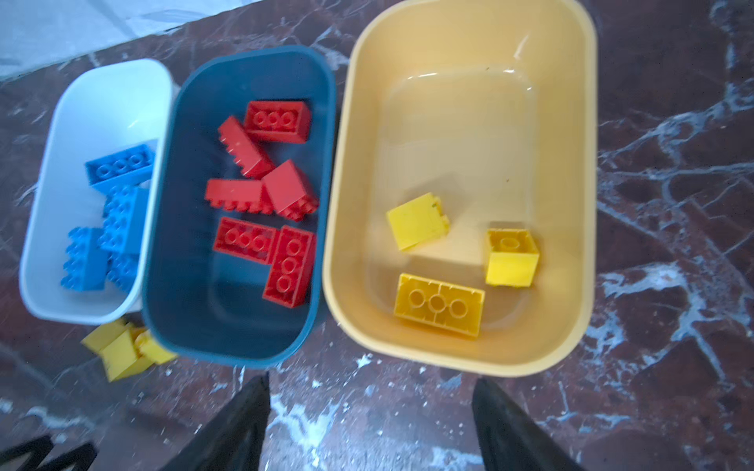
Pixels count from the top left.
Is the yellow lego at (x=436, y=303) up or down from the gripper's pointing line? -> down
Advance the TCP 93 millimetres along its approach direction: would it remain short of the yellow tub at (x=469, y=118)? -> yes
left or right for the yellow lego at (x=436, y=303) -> right
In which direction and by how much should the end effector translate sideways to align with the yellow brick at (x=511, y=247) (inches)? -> 4.3 inches to the right
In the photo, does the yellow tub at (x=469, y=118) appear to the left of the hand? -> no
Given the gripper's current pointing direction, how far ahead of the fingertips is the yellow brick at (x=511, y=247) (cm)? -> 11.6 centimetres
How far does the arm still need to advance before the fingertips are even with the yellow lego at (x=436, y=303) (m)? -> 0.105 metres
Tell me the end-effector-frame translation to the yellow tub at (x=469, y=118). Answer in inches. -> 3.6 inches to the right, 2.8 inches up, 7.9 inches forward
